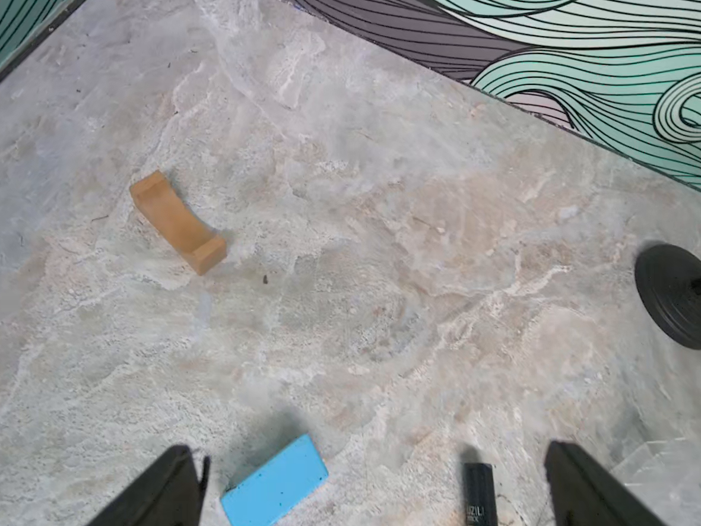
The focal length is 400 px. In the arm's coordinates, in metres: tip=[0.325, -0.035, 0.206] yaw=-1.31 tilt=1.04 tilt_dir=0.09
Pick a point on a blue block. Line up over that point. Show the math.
Blue block: pixel (256, 504)
Where the gripper would land: (290, 482)
Error right in the image ≈ -0.019 m
Error up in the image ≈ -0.009 m
Image right, in the arm's axes = (cos(yaw), sin(yaw)) = (cos(-1.31), sin(-1.31)) = (0.258, -0.966)
Image up, in the arm's axes = (-sin(yaw), cos(yaw)) = (0.966, 0.258)
Move = error right × image right + error up × image up = -0.019 × (0.258, -0.966) + (-0.009) × (0.966, 0.258) = (-0.014, 0.016) m
Target = tip + move = (0.325, -0.035) + (-0.014, 0.016) = (0.311, -0.019) m
Length of the move = √((-0.014)² + 0.016²) = 0.021 m
Lined up already (within 0.02 m)? 0.021 ≥ 0.02, so no
